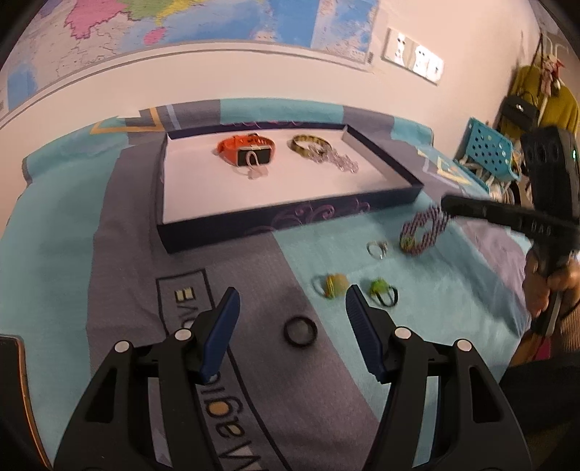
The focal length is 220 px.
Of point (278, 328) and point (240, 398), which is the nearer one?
point (240, 398)

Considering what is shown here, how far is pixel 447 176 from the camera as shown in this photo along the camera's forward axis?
373 millimetres

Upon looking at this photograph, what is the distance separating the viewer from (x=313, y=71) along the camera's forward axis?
1.132 ft

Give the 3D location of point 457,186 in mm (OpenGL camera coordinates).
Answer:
(334, 96, -352)

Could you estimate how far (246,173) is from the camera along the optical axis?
0.244 meters

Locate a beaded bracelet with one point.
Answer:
[422, 232]

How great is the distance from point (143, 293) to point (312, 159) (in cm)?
25.4

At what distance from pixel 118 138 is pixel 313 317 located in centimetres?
39.8

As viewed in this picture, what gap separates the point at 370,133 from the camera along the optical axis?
47.6 cm

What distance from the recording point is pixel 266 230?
0.187m

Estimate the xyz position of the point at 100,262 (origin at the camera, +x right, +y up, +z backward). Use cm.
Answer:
(-16.0, -2.4, -13.4)

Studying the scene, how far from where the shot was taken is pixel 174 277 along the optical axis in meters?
0.144

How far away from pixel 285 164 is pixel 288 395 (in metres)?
0.245

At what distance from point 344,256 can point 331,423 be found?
0.132 meters

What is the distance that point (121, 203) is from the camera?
0.591 ft

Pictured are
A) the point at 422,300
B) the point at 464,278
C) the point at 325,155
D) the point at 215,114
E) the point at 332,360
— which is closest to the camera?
the point at 332,360

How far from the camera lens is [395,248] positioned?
20.3cm

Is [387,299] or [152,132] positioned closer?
[387,299]
